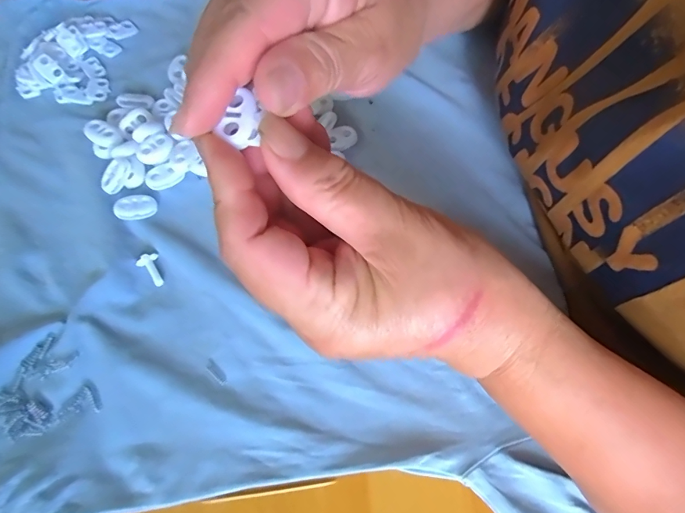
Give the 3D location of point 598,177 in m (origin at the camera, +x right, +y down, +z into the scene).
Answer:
(0.109, -0.034, 0.174)

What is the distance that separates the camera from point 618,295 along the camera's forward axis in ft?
0.634

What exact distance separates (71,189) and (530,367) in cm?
26.8

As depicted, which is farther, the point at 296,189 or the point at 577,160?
the point at 577,160

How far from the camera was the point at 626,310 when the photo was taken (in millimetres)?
196

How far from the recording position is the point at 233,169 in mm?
137

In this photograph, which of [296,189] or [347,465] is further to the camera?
[347,465]

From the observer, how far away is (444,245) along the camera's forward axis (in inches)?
5.53

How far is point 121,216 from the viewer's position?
0.806 ft

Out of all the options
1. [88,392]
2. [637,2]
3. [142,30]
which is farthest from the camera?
[142,30]

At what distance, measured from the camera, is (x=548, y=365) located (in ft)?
0.493

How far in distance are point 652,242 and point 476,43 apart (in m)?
0.188

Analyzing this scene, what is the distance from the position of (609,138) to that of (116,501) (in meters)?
0.268

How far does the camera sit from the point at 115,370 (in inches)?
8.57

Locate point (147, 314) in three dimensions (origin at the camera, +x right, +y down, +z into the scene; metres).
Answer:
(-0.103, 0.031, 0.230)

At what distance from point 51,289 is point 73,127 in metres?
0.107

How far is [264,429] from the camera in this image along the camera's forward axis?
20.6 cm

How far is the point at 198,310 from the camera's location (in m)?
0.230

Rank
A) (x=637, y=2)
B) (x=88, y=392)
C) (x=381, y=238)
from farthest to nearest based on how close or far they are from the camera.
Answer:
(x=88, y=392) → (x=637, y=2) → (x=381, y=238)

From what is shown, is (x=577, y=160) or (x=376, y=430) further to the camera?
(x=376, y=430)

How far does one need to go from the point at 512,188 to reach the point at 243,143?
178mm

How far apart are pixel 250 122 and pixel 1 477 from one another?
7.84 inches

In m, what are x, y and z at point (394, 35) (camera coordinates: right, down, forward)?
(0.021, -0.090, 0.170)
